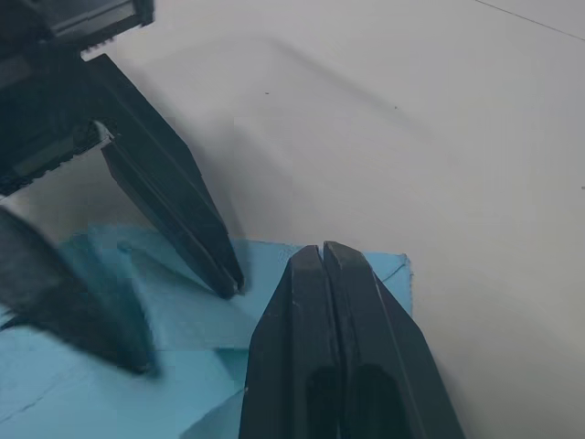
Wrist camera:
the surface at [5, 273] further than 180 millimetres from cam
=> no
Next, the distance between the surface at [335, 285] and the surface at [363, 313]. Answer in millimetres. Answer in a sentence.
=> As the crow flies, the surface at [335, 285] to the surface at [363, 313] is 9 millimetres.
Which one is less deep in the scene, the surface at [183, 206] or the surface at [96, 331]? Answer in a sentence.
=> In the depth comparison of the surface at [183, 206] and the surface at [96, 331], the closer one is the surface at [96, 331].
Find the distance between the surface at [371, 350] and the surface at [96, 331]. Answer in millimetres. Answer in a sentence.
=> In the real scene, the surface at [371, 350] and the surface at [96, 331] are separated by 59 millimetres, point to point.
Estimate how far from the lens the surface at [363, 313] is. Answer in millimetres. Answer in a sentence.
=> The distance from the camera to the surface at [363, 313] is 65 millimetres.
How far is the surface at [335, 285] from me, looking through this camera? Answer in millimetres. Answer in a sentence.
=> Measured from the camera, the surface at [335, 285] is 73 millimetres away.
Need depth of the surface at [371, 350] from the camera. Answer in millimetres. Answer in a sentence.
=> From where the picture was taken, the surface at [371, 350] is about 59 millimetres away.
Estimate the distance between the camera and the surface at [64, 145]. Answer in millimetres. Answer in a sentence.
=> The camera's distance to the surface at [64, 145] comes out to 102 millimetres.
